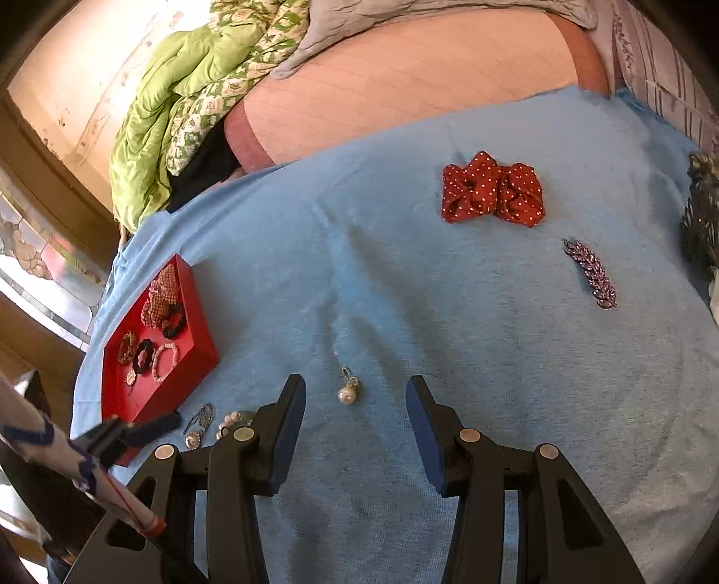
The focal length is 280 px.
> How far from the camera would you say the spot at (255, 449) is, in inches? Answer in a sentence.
In this image, the depth of the spot at (255, 449) is roughly 2.7 in.
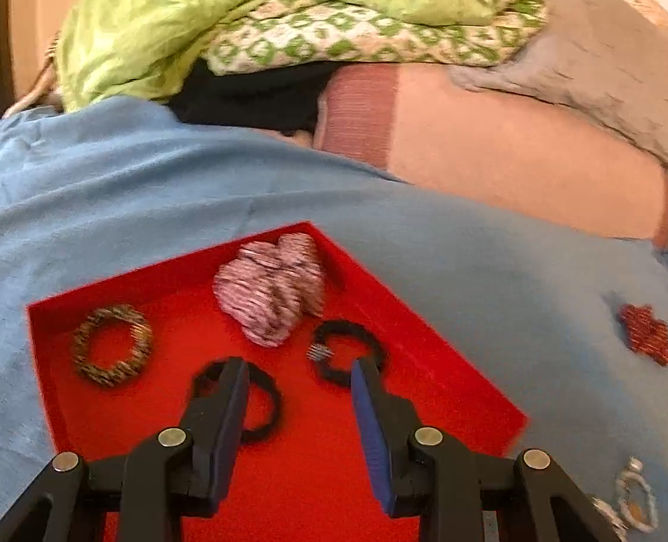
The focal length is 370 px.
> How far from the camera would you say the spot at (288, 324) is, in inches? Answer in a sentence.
In this image, the depth of the spot at (288, 324) is roughly 9.2 in.
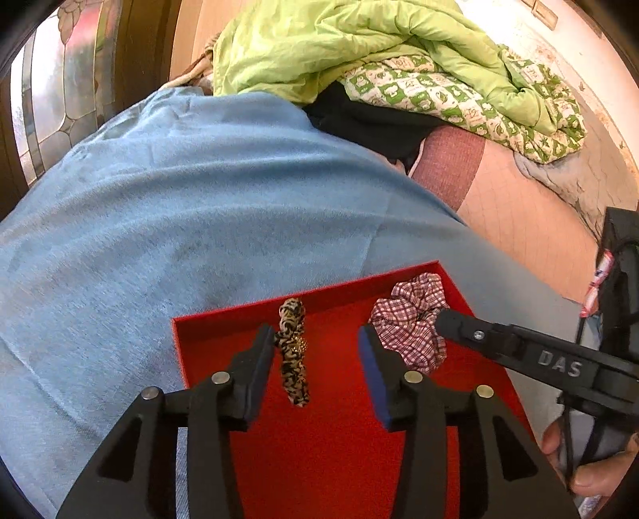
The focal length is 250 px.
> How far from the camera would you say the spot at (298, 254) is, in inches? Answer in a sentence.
In this image, the depth of the spot at (298, 254) is roughly 8.6 in.
